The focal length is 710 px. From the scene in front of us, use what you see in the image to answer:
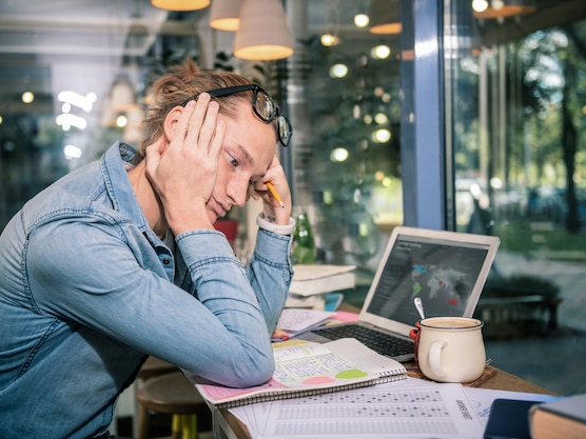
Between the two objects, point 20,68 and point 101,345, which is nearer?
point 101,345

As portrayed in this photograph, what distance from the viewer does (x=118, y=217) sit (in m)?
1.26

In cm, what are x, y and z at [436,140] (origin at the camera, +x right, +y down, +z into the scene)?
(42, -23, 210)

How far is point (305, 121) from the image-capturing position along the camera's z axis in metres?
3.63

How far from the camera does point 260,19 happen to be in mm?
2969

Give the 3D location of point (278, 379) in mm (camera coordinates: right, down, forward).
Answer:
(-26, 289, 1279)

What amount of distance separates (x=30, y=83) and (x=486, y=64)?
338 centimetres

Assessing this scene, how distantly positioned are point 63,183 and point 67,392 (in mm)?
382

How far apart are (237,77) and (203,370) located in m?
0.66

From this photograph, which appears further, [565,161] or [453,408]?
[565,161]

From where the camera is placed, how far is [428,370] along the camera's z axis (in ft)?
4.26

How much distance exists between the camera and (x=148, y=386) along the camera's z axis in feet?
7.76

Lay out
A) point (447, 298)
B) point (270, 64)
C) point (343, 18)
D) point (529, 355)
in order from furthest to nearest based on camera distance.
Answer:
point (529, 355) → point (270, 64) → point (343, 18) → point (447, 298)

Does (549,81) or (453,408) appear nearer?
(453,408)

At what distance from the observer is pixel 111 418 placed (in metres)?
1.37

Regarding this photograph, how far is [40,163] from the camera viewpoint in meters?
5.35

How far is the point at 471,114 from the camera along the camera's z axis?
351 cm

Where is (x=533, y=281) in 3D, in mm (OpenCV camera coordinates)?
(1764, 456, 5232)

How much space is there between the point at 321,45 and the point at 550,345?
9.41ft

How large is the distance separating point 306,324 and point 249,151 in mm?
539

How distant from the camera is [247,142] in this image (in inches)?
55.9

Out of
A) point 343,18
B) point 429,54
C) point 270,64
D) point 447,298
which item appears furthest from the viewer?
point 270,64

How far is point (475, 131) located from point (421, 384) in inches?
145
